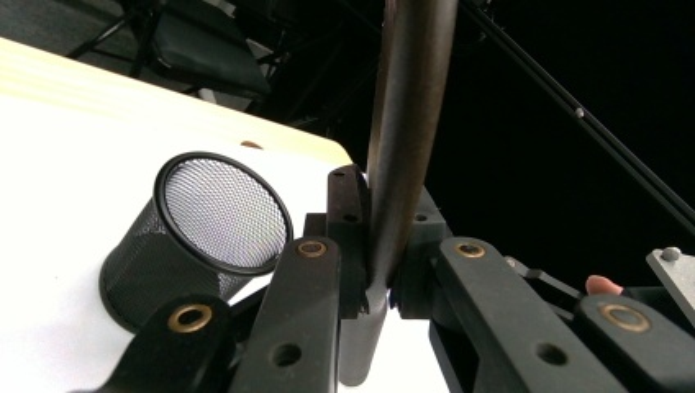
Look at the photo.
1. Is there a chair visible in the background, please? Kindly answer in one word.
Yes
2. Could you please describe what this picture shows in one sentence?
A black robotic gripper holds a long, dark, curved object over a white tabletop with a black mesh cup on it, with a dark chair in the background.
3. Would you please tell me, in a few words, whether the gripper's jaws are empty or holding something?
Holding something
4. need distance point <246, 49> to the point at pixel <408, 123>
about 123.3 cm
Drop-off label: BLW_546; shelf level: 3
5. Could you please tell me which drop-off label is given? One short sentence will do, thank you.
The drop-off label is BLW_546.
